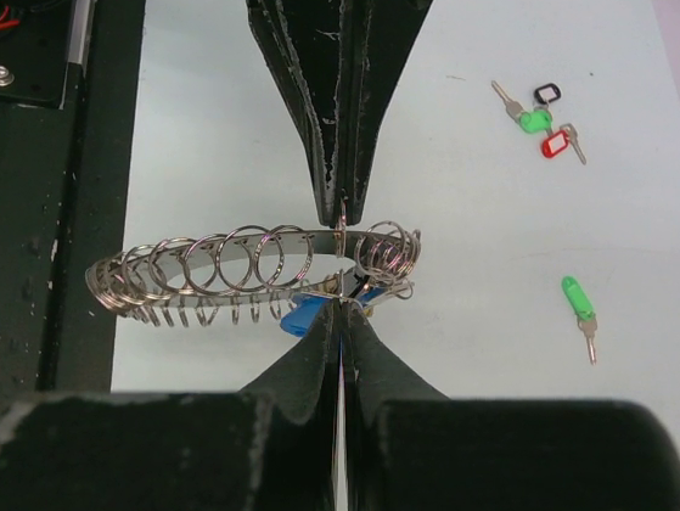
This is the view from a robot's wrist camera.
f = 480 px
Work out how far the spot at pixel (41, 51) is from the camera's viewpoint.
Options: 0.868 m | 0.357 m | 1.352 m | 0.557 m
0.357 m

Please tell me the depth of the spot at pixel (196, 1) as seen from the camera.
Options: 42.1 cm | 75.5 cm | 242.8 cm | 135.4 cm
42.1 cm

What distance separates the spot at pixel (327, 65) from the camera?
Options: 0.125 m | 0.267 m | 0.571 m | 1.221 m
0.125 m

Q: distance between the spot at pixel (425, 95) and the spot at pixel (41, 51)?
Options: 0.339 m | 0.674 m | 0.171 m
0.339 m

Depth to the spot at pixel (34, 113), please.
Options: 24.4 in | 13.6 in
13.6 in

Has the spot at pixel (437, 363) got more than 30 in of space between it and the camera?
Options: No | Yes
No

